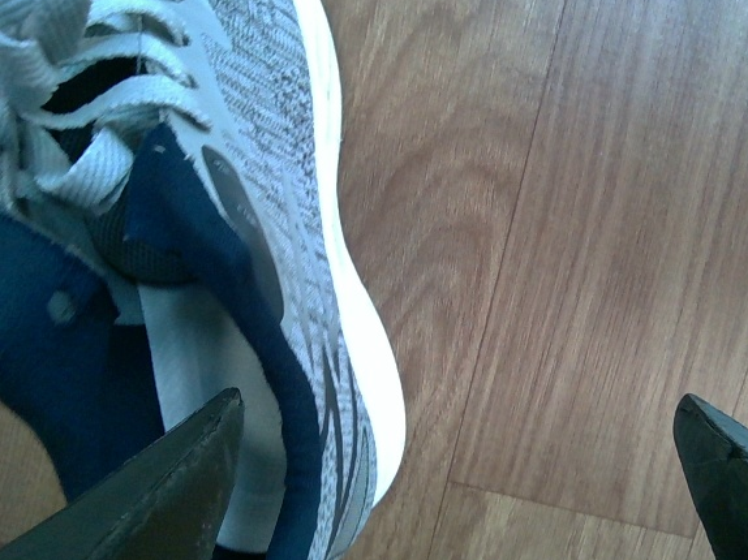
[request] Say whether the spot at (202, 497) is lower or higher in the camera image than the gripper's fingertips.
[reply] lower
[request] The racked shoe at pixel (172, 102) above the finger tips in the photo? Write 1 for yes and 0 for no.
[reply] 1
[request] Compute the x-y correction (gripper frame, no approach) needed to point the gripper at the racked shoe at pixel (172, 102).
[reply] left: 5.4cm, then up: 5.2cm
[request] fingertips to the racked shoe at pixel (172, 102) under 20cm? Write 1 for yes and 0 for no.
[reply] 1
